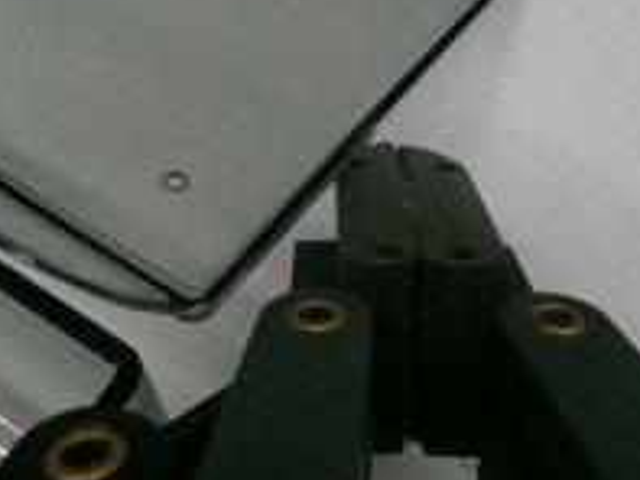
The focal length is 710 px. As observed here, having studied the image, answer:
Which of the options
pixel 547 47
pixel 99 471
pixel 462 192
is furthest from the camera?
pixel 547 47

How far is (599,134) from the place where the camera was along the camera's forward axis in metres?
0.13

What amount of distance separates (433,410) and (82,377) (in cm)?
5.3

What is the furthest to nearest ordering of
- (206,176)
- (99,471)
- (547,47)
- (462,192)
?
1. (547,47)
2. (206,176)
3. (462,192)
4. (99,471)

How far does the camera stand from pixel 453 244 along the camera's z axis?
81 millimetres

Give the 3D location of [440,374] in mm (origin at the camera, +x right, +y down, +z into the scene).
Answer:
(14, 15, 81)

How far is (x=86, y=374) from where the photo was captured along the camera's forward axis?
105 mm

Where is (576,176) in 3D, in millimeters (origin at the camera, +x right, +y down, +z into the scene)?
(46, -11, 125)

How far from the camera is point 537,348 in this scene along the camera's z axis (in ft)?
0.22

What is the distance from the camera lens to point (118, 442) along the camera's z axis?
0.06m

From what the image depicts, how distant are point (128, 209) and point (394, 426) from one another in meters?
0.06

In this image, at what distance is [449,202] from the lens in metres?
0.09

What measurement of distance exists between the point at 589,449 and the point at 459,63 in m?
0.10

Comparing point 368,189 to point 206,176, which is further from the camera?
point 206,176

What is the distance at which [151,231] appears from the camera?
0.379ft

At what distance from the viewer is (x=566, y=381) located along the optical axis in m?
0.06

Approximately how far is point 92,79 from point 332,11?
0.05 metres

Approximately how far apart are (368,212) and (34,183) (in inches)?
2.09

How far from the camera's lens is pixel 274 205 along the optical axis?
0.336 ft

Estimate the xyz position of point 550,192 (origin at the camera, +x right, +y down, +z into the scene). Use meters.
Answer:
(0.041, -0.008, 0.124)

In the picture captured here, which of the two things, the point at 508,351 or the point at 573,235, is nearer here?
the point at 508,351

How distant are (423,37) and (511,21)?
0.064ft

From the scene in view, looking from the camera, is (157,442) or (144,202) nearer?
(157,442)
